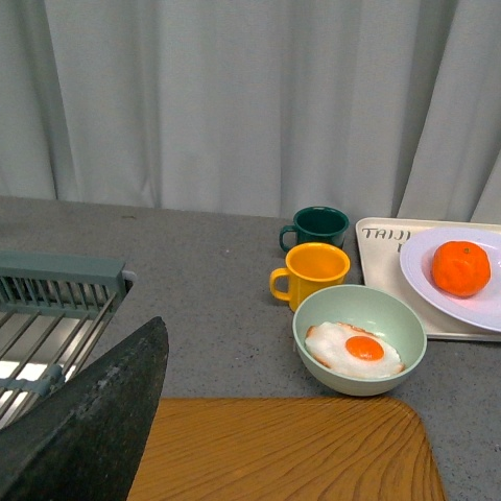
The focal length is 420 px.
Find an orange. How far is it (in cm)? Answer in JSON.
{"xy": [461, 266], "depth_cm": 52.9}
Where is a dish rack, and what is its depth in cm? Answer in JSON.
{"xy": [42, 308], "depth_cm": 59.2}
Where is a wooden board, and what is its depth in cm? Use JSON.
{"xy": [332, 448], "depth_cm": 35.6}
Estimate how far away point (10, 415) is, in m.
0.440
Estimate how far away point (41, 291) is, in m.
0.590
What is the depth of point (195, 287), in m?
0.553
